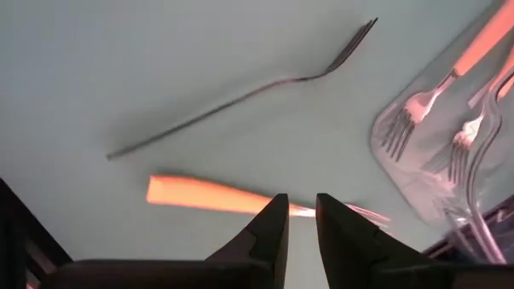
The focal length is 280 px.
How far is the black fork at (x=347, y=52) from the fingertips, broken down into sideways, up-down and forward-back?
A) 4.4 centimetres to the left; 5.8 centimetres down; 12.7 centimetres forward
B) 4.4 centimetres to the left; 5.8 centimetres up; 12.7 centimetres forward
C) 4.4 centimetres to the right; 5.8 centimetres up; 12.7 centimetres forward
D) 4.4 centimetres to the right; 5.8 centimetres down; 12.7 centimetres forward
C
